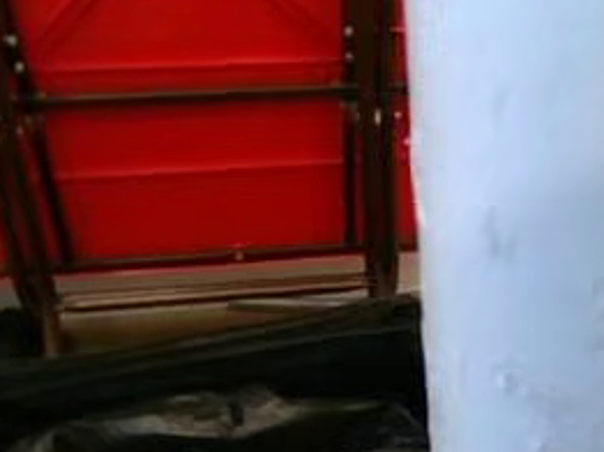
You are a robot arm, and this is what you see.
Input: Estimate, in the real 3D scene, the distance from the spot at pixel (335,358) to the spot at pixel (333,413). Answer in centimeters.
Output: About 5.2 cm
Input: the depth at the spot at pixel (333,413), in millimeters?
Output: About 842 mm
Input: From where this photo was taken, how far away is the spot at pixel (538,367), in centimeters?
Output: About 6.7 cm
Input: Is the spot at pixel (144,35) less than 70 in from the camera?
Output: Yes
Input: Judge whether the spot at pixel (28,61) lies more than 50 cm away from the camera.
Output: Yes
